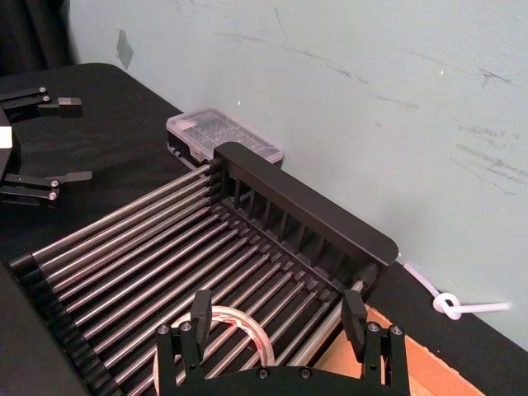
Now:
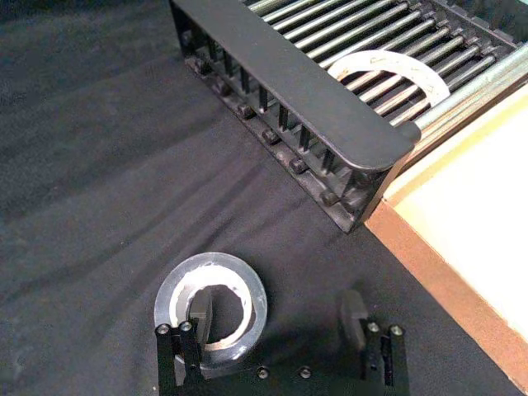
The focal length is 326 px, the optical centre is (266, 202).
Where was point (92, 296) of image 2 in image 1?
out of view
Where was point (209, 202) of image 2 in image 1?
out of view
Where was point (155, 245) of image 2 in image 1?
out of view
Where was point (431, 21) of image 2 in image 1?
[279, 264]
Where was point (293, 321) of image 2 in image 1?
out of view
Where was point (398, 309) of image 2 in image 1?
out of view
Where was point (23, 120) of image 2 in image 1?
out of view
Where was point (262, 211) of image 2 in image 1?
out of view
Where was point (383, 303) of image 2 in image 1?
out of view
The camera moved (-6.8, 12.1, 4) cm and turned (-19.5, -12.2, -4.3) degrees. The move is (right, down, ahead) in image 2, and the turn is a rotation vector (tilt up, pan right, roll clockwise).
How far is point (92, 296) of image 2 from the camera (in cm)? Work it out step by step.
Match in image 1: out of view, so can't triangulate
Depth ≈ 19.8 cm
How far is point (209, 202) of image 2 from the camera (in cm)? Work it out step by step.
Match in image 1: out of view, so can't triangulate
Depth ≈ 22.8 cm
